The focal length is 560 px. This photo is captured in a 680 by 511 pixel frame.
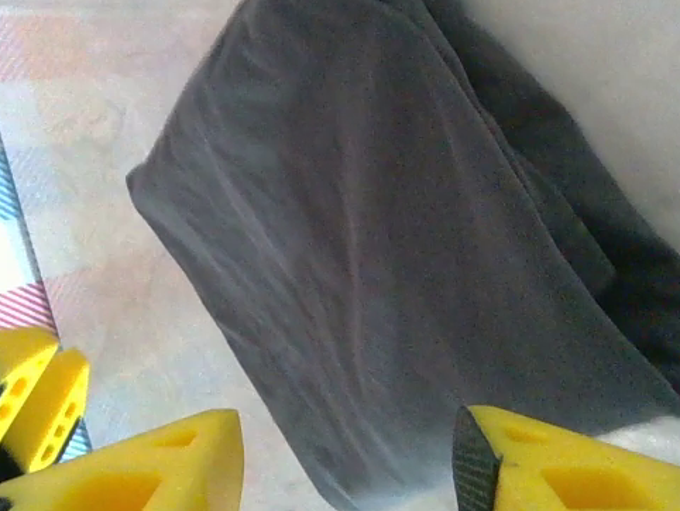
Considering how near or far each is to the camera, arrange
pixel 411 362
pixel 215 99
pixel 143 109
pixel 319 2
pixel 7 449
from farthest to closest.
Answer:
pixel 143 109 > pixel 7 449 > pixel 215 99 > pixel 411 362 > pixel 319 2

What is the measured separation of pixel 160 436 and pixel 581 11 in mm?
187

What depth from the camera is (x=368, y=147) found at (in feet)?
0.638

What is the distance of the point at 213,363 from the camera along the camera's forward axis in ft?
1.426

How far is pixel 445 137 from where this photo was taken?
0.176 metres

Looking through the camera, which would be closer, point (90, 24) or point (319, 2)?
point (319, 2)

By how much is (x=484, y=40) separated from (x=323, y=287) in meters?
0.120

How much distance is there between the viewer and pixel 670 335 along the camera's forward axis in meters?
0.176

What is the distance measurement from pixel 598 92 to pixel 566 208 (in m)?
0.045

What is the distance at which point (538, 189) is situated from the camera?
7.23 inches

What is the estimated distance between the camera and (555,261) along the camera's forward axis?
0.161 meters

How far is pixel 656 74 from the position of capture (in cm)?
17.6

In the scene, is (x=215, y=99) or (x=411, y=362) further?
(x=215, y=99)

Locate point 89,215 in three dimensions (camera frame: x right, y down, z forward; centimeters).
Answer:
(-23.8, -3.8, 52.3)

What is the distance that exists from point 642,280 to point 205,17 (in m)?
0.275

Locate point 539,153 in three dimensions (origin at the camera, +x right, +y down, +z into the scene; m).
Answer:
(0.071, -0.036, 0.194)

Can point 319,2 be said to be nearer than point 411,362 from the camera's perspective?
Yes

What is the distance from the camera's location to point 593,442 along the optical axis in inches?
3.00

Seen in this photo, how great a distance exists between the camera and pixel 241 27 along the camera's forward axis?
209mm

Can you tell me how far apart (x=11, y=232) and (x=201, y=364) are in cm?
42.6

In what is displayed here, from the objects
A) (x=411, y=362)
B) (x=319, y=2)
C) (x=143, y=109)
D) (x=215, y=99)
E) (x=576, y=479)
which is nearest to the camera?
(x=576, y=479)

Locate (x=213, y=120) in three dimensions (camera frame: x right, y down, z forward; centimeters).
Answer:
(-5.5, -5.9, 23.8)

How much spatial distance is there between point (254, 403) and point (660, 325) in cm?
29.6
